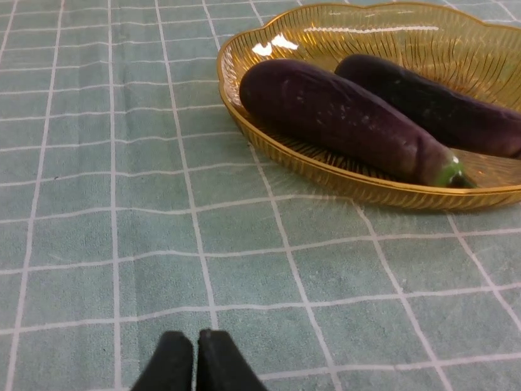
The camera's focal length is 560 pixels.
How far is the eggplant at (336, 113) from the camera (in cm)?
34.4
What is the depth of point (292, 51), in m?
0.430
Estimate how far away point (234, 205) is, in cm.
32.9
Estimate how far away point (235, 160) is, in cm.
36.3
